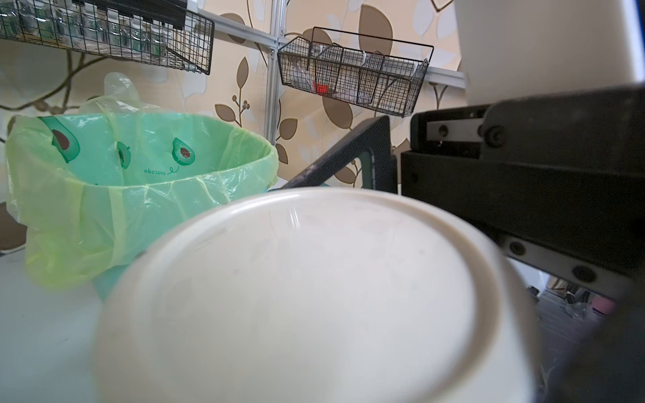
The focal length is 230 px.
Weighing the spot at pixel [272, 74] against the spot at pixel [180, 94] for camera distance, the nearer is the spot at pixel [180, 94].
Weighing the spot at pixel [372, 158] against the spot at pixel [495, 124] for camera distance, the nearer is the spot at pixel [495, 124].
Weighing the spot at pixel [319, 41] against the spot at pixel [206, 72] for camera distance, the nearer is the spot at pixel [206, 72].
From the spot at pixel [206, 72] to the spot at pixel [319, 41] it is 40.7 cm.
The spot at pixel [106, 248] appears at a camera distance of 17.9 cm.
